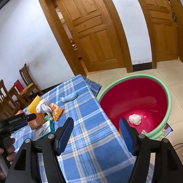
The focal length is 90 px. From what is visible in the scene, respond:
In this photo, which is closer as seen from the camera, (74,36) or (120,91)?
(120,91)

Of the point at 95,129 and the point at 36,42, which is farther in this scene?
the point at 36,42

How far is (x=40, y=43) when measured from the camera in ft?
3.865

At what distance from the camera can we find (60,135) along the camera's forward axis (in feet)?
0.247

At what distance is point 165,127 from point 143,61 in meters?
1.142

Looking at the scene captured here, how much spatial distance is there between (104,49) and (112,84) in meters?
1.286

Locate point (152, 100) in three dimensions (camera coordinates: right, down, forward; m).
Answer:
(0.253, 0.036, 0.300)

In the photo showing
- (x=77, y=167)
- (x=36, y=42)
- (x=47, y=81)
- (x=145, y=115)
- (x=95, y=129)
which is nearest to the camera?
(x=77, y=167)

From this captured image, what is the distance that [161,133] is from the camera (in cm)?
14.4

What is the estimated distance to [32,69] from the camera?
1.545 m

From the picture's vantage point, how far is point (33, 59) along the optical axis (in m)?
1.398

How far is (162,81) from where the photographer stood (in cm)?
20.6

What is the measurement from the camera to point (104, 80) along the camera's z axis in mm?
1406

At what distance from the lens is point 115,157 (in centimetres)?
12.2

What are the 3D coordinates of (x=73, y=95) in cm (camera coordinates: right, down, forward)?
(-6.5, 1.4, 31.6)

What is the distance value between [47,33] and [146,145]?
5.278 ft

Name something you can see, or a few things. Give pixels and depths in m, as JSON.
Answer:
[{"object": "red basin", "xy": [134, 101], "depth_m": 0.378}, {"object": "paper wad", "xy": [134, 119], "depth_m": 0.385}]

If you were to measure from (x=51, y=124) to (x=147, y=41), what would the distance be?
1.412 m
